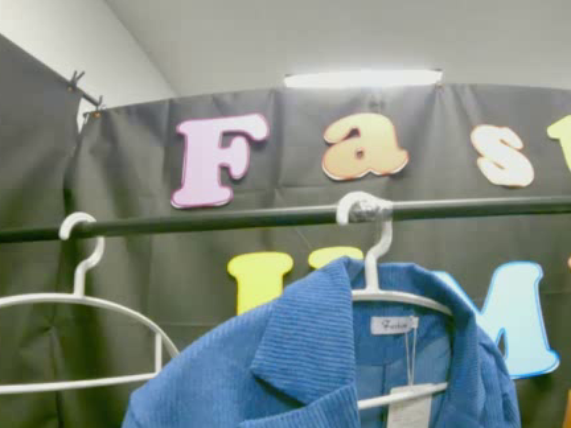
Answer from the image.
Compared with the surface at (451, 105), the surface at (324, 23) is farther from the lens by 1233 mm.
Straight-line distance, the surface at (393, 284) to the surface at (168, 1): 2525 mm.
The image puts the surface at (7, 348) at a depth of 839 mm.
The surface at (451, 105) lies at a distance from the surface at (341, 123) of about 342 mm.
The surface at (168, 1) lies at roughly 2197 mm from the camera.
